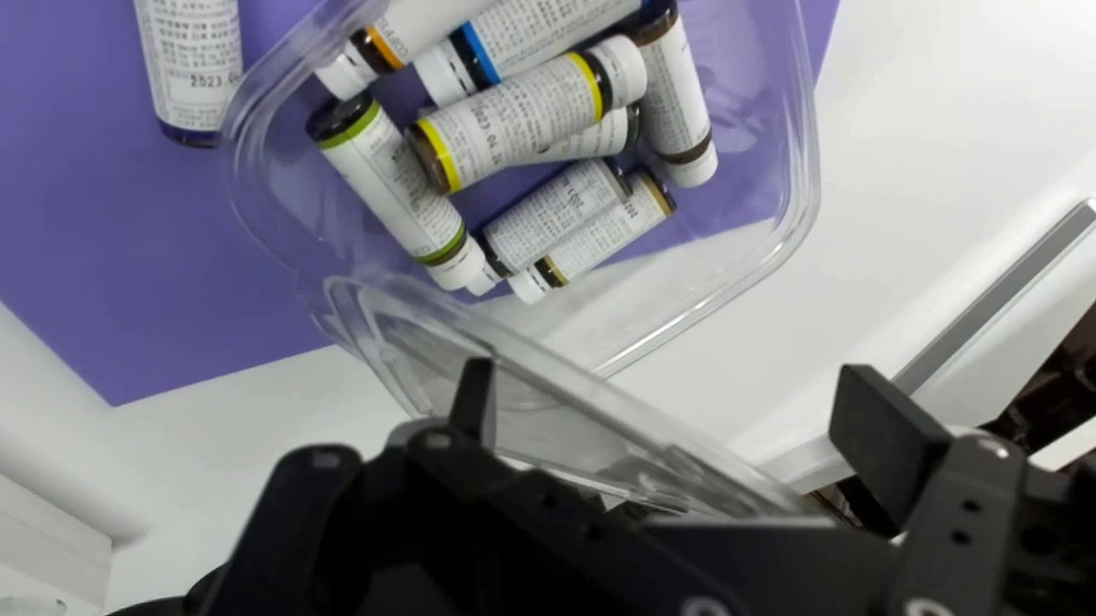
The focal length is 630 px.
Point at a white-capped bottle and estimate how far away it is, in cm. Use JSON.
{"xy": [352, 129], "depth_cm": 19.6}
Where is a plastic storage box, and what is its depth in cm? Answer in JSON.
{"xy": [751, 41], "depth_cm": 25.6}
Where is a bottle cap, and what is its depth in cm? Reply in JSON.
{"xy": [527, 283], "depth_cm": 27.7}
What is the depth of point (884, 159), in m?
0.345
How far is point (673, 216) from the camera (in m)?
0.315
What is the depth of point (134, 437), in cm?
29.5
